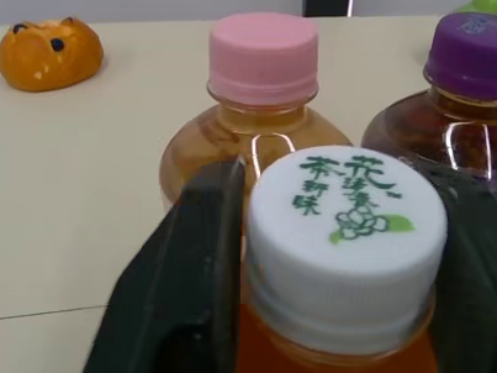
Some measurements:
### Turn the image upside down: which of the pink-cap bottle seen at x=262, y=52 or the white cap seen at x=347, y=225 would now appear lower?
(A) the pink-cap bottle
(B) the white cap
(A) the pink-cap bottle

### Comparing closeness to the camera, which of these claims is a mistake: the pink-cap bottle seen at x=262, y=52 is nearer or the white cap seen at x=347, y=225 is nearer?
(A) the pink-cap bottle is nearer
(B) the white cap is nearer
(A) the pink-cap bottle is nearer

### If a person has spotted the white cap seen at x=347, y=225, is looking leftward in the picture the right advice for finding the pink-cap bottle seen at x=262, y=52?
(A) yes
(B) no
(A) yes

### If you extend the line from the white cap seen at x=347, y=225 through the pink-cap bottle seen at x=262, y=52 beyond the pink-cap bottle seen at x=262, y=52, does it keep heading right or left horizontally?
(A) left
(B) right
(A) left

